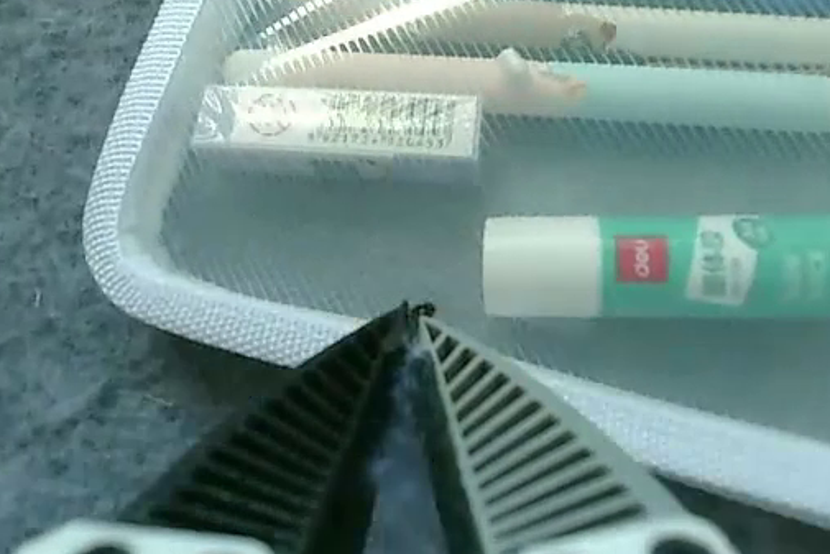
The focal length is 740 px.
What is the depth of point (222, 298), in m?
0.148
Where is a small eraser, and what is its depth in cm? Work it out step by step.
Pixel: (339, 125)
Endpoints: (197, 127), (479, 139)
Size in pixels = sqrt((479 - 197)^2 + (139 - 127)^2) = 282 px
Real size ≈ 6.3 cm
Depth = focal length * real size / size in pixels = 740 * 6.3 / 282 = 16.5 cm
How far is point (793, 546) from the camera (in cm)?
13.4
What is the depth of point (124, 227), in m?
0.162
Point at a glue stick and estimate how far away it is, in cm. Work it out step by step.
Pixel: (720, 265)
Endpoints: (720, 216), (720, 318)
Size in pixels = 318 - 216 = 102 px
Real size ≈ 1.9 cm
Depth = focal length * real size / size in pixels = 740 * 1.9 / 102 = 13.8 cm
